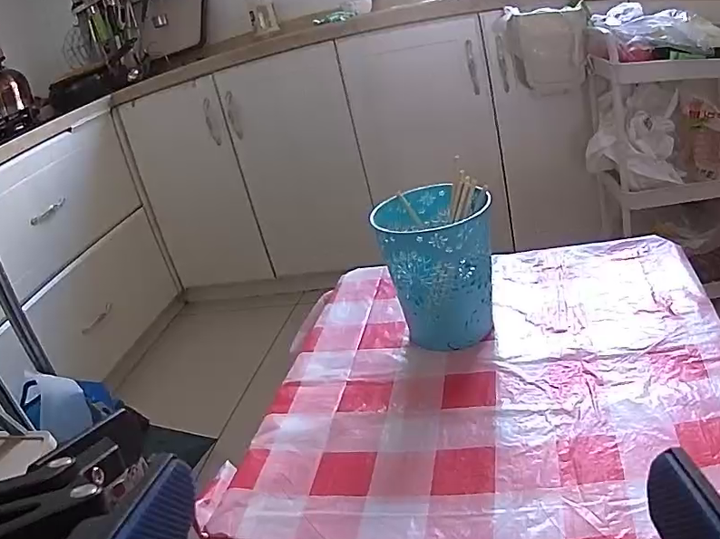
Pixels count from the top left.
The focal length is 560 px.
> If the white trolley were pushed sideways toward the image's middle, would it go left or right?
left
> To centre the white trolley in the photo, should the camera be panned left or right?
right
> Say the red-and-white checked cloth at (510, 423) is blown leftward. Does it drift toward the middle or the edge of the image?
the middle
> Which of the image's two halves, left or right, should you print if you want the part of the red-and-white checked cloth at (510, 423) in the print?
right
